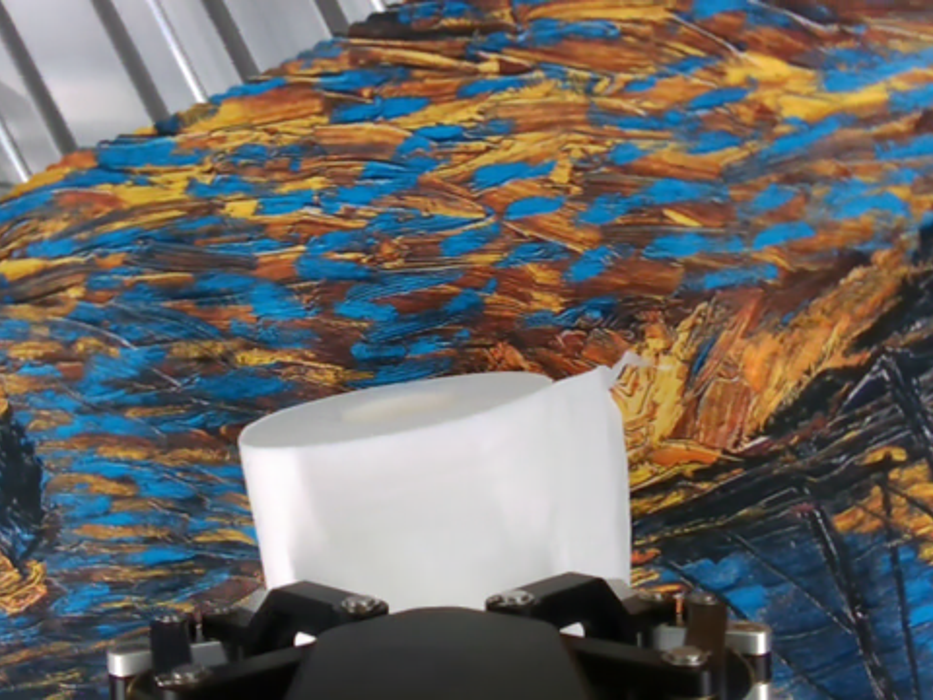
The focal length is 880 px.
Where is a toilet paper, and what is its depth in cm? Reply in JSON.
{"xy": [438, 487], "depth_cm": 25.9}
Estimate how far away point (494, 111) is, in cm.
33.9
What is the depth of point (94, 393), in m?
0.363
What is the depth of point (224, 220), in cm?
35.0
